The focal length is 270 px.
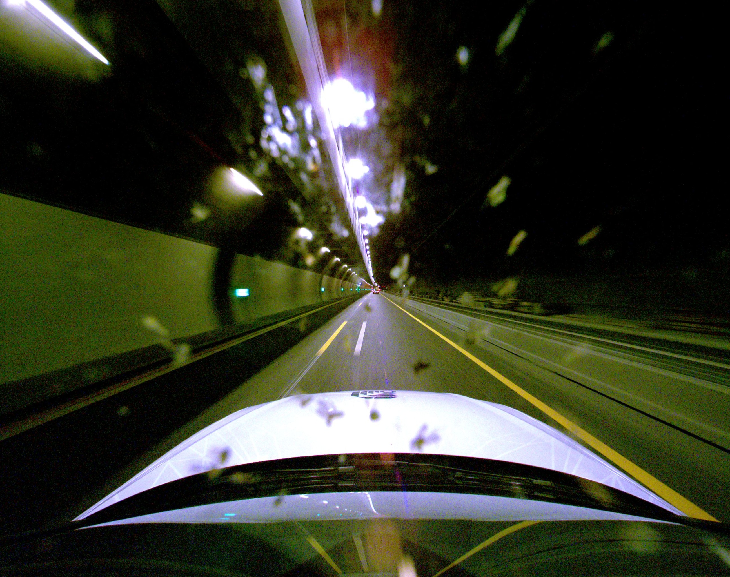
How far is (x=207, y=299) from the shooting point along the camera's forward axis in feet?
32.8

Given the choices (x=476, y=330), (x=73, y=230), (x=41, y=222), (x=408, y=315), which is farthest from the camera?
(x=408, y=315)

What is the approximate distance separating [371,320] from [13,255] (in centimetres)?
1053

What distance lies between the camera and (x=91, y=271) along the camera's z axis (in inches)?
232

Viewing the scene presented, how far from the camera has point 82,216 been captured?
548 centimetres

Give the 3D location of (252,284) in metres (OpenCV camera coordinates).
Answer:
(-5.94, -0.11, 13.83)

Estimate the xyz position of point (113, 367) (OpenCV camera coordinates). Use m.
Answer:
(-4.87, 1.51, 5.19)

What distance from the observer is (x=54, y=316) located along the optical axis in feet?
17.0

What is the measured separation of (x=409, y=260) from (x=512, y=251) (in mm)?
33071

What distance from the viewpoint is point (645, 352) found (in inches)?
250

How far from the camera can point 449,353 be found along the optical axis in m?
6.53

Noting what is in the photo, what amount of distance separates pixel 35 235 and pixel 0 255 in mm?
587

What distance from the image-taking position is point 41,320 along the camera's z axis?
4957 mm

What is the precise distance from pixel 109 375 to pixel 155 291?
351 cm

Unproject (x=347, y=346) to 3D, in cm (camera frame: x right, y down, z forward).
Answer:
(-61, 157, 733)

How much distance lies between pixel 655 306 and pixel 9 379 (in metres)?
17.7

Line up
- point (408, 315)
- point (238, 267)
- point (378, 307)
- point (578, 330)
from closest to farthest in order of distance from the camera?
1. point (578, 330)
2. point (238, 267)
3. point (408, 315)
4. point (378, 307)

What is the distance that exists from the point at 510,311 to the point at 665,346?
38.5 feet

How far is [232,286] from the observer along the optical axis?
11807 millimetres

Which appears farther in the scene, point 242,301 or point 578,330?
point 242,301

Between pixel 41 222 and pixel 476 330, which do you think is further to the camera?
pixel 476 330

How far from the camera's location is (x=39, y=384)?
14.0 feet

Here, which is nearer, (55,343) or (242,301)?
(55,343)
